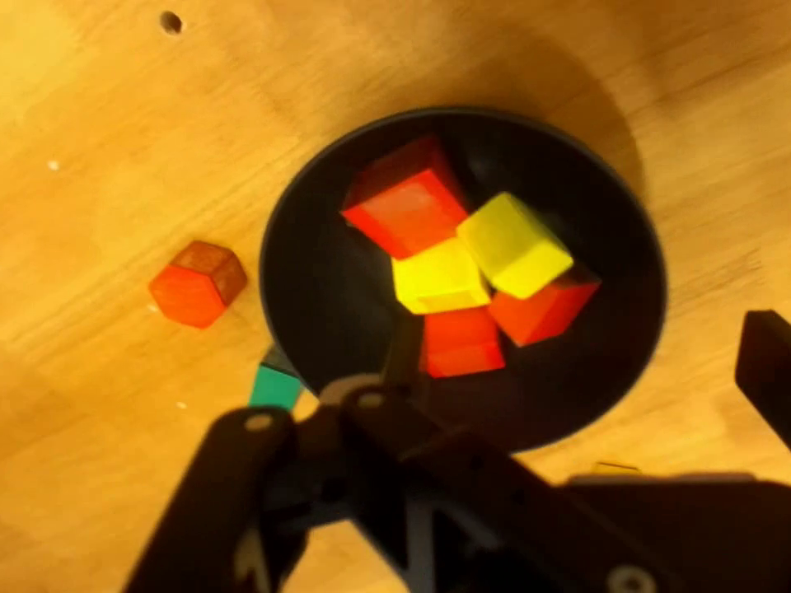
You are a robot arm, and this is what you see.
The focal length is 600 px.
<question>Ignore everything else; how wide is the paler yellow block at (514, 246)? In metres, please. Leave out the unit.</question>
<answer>0.034</answer>
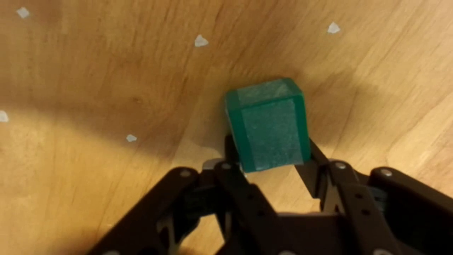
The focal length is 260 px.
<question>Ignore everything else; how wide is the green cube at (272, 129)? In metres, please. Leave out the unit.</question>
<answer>0.038</answer>
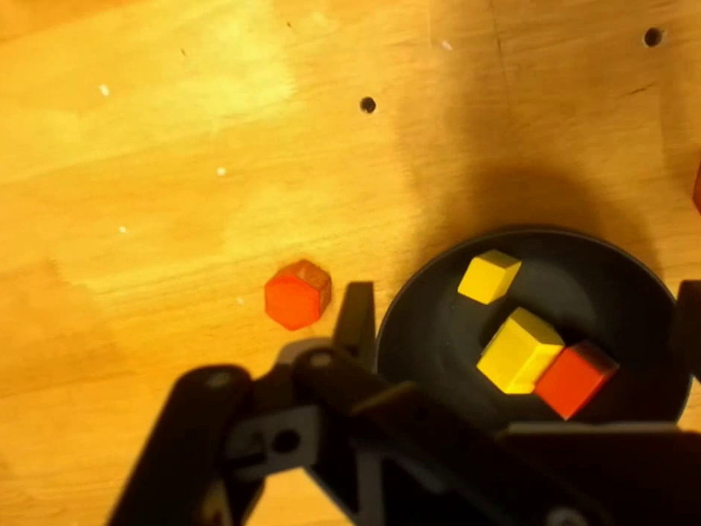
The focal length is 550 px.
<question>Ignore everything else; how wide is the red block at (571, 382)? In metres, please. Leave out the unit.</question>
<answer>0.030</answer>
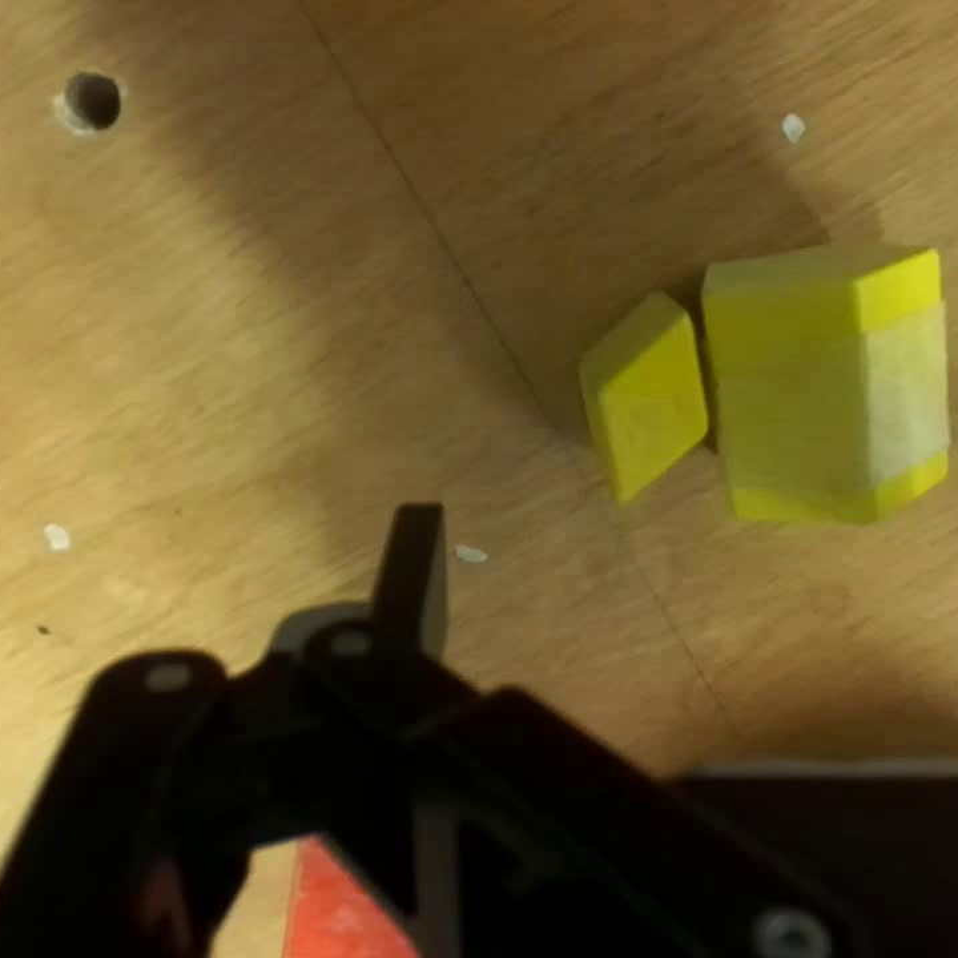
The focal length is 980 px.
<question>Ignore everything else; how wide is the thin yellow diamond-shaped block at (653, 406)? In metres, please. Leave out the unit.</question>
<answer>0.022</answer>
